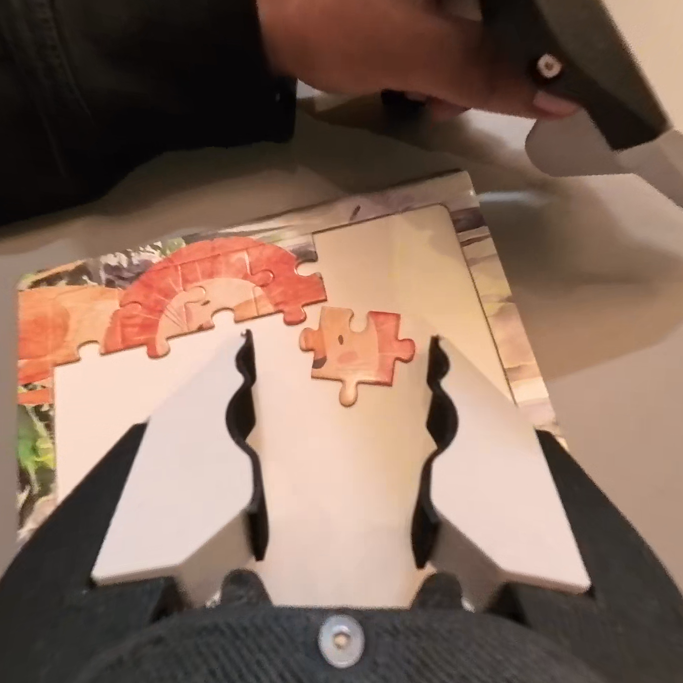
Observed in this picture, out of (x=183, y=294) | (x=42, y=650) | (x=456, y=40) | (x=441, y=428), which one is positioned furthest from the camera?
(x=183, y=294)

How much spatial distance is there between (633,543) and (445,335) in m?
0.11

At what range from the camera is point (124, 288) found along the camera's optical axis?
0.606 ft

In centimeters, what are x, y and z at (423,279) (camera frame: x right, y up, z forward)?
(3.6, 2.6, 17.2)

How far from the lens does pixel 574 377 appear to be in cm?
15.2

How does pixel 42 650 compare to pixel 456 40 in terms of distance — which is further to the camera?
pixel 456 40

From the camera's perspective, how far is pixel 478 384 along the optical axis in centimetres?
10.3

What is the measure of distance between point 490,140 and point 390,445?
0.493 ft

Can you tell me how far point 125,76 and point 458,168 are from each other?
14.3 centimetres

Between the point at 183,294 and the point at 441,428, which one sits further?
the point at 183,294

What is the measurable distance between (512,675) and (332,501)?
0.347ft

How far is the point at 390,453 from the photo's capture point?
0.15 metres

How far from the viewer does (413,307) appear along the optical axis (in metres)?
0.17

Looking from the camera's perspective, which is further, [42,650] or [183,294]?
[183,294]

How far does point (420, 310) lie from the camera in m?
0.17

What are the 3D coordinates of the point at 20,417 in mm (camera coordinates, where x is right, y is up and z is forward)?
(-139, -34, 168)

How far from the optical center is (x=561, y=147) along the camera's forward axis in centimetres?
14.6

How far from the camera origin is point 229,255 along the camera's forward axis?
185 mm

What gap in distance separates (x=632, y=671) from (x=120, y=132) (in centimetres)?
22.6

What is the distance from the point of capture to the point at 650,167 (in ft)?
0.39

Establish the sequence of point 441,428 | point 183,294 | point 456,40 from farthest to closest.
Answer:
point 183,294 > point 456,40 > point 441,428

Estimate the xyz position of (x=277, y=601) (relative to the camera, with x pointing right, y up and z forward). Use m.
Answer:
(-0.023, -0.095, 0.135)

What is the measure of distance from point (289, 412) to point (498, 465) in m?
0.10
